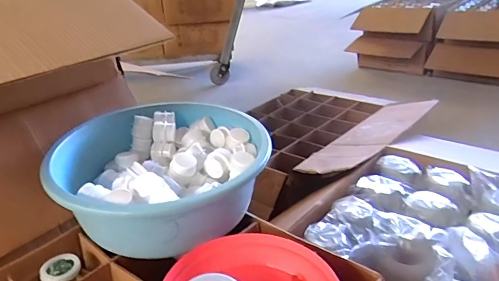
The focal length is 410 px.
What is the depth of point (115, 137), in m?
0.668
